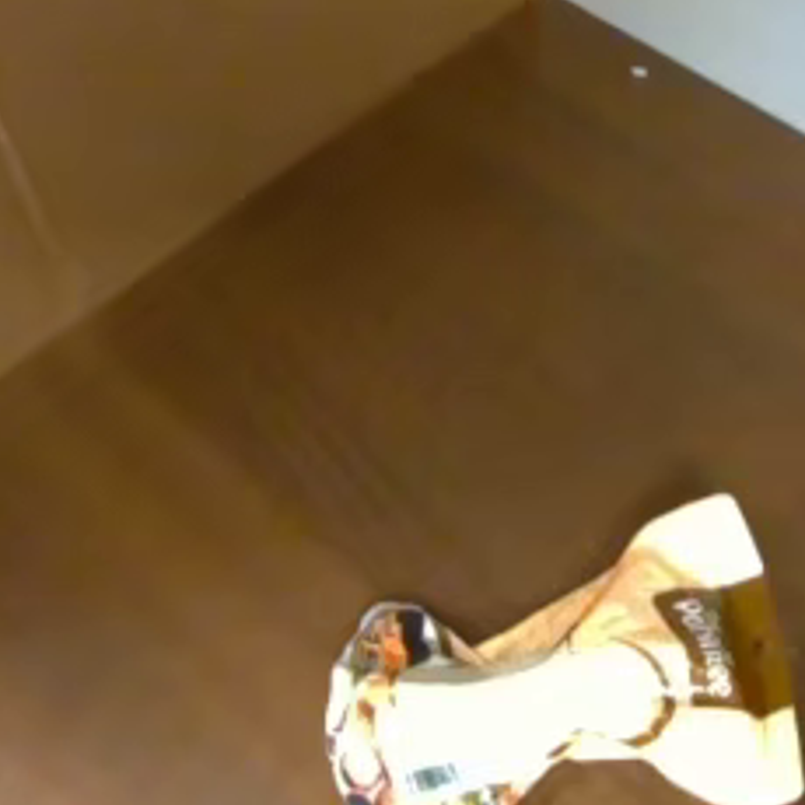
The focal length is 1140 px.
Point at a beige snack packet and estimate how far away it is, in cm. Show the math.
Position in the image: (635, 673)
Endpoints: (329, 735), (782, 645)
Size in pixels = √((782 - 329)² + (735 - 645)²) = 462 px
Real size ≈ 21.6 cm
Depth = focal length · real size / size in pixels = 1140 · 21.6 / 462 = 53.3 cm
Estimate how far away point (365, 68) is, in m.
0.743
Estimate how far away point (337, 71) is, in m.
0.724
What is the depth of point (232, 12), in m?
0.637
